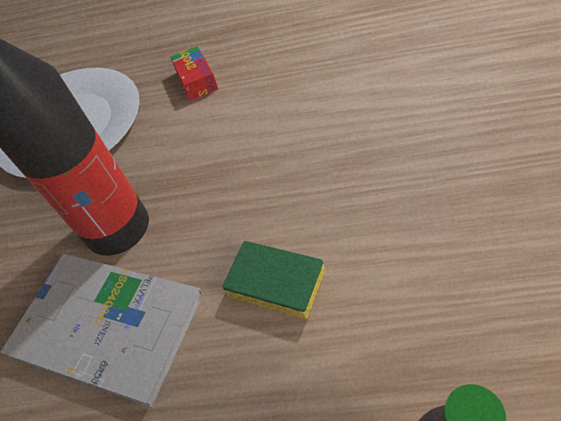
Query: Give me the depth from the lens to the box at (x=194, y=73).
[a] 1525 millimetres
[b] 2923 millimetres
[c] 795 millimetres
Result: c
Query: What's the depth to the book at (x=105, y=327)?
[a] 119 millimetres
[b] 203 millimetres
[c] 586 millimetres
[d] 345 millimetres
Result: c
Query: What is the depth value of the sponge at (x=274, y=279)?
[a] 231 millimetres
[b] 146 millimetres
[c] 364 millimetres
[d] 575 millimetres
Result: d
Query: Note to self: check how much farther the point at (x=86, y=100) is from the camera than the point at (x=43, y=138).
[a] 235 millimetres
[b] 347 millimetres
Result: b
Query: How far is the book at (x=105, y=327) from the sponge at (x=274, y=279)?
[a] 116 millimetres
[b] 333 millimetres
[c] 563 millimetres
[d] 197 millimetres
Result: d
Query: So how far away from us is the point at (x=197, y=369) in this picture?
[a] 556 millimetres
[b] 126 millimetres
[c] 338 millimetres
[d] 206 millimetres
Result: a
